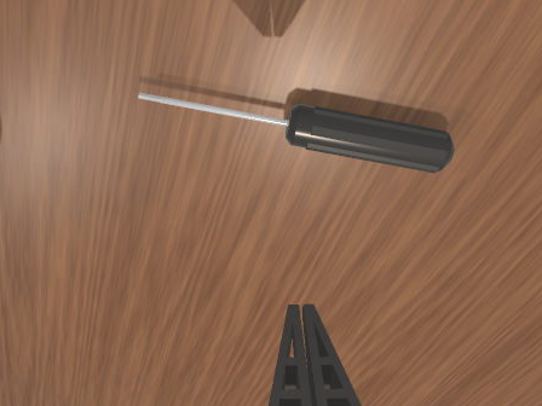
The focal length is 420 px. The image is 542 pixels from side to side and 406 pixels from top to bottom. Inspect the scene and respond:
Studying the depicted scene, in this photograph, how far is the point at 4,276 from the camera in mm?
280

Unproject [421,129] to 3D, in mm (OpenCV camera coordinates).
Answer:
(69, -34, 194)

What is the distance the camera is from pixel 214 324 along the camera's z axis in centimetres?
30.3

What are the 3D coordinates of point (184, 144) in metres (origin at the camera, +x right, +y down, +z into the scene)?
(-0.045, -0.031, 0.216)

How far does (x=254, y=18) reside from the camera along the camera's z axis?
179 mm

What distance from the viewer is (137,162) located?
223mm

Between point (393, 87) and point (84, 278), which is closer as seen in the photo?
point (393, 87)

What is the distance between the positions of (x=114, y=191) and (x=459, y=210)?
19.5 cm

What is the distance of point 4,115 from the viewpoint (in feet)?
0.684

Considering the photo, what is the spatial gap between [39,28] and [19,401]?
0.349 meters

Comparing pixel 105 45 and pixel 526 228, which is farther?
pixel 526 228

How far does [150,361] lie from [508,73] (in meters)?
0.310

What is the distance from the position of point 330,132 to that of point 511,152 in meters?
0.098

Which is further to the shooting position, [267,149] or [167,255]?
[167,255]

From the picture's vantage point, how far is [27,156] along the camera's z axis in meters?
0.223

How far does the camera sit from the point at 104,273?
0.275 metres

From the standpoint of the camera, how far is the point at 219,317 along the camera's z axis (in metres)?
0.298
